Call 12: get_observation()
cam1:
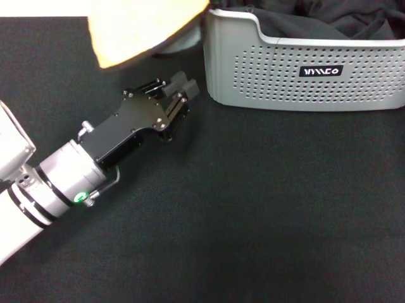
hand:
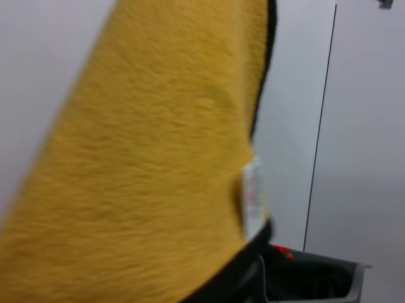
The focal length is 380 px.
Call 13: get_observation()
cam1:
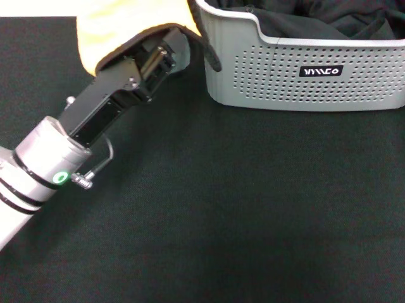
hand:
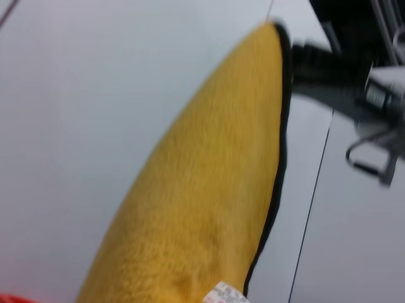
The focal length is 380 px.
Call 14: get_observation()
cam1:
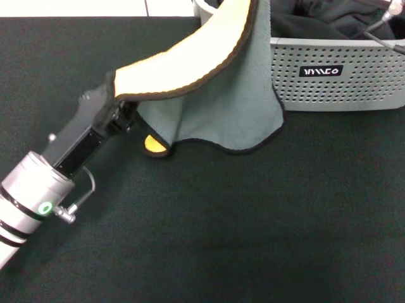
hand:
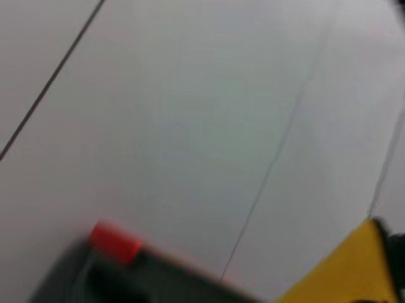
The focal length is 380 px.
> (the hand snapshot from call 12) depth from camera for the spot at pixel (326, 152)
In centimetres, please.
Approx. 89.5 centimeters.
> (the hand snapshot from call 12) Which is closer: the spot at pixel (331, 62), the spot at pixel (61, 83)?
The spot at pixel (61, 83).
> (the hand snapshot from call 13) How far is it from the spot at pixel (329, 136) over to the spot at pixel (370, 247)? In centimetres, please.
Approx. 31.4 centimeters.
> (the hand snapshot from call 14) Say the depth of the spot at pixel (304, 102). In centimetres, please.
Approx. 76.2 centimeters.
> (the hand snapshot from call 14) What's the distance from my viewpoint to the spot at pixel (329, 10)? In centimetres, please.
Approx. 80.0 centimeters.
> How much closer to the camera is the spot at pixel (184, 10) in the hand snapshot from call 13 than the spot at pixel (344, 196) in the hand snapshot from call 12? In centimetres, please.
25.0 centimeters.
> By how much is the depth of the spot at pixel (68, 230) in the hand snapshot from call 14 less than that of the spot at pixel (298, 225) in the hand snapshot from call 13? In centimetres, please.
46.0 centimeters.
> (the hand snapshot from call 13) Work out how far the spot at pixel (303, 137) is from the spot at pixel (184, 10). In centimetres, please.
Approx. 47.3 centimeters.
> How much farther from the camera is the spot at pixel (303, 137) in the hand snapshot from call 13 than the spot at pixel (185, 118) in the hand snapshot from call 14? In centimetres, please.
37.5 centimeters.
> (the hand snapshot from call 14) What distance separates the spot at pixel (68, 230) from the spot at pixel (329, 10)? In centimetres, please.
Approx. 66.8 centimeters.
